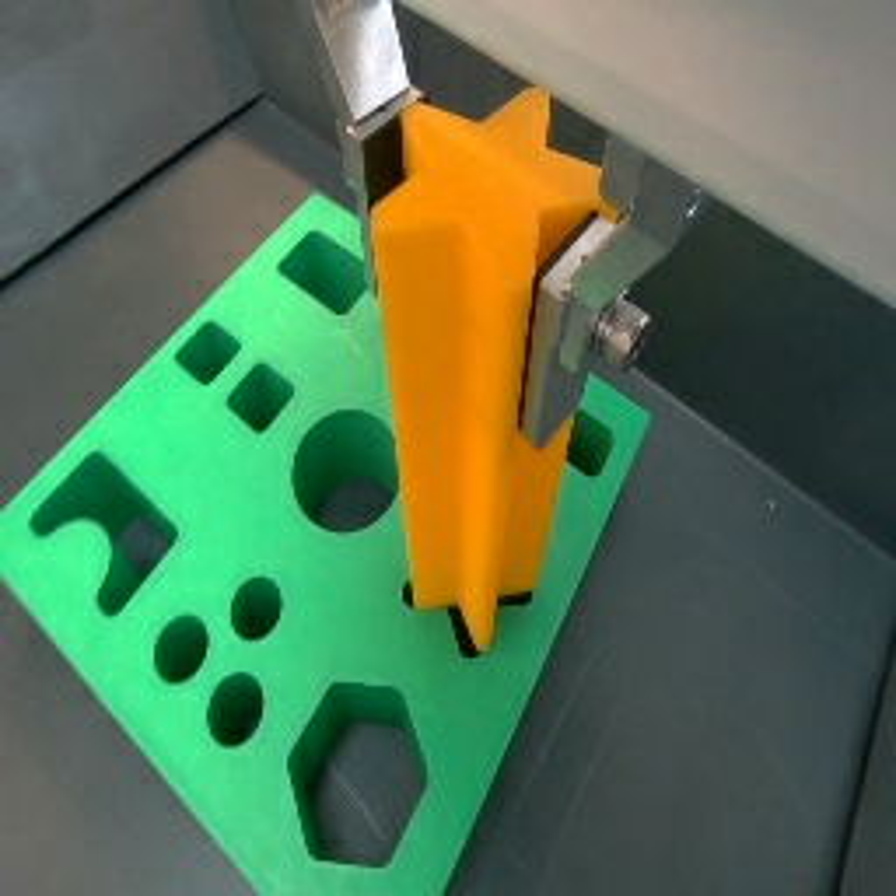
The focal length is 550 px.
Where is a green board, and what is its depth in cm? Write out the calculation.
Position in the image: (194, 551)
Edge pixels: (100, 418), (523, 698)
Size in pixels = √((523 - 100)² + (698 - 418)²) = 507 px
True size ≈ 22.5 cm
Depth = focal length × true size / size in pixels = 550 × 22.5 / 507 = 24.4 cm
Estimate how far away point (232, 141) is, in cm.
45.1
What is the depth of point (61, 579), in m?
0.23
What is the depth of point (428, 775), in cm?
20.6
